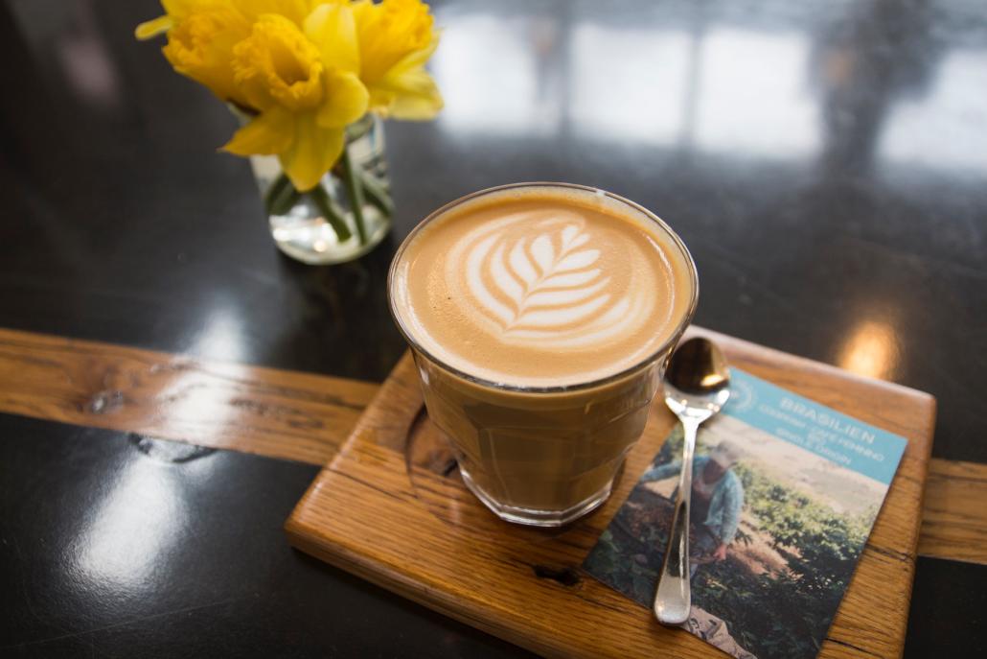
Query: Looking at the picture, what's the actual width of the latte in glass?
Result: 8.3 centimeters
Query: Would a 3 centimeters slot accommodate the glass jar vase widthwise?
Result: no
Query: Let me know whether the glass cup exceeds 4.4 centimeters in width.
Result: yes
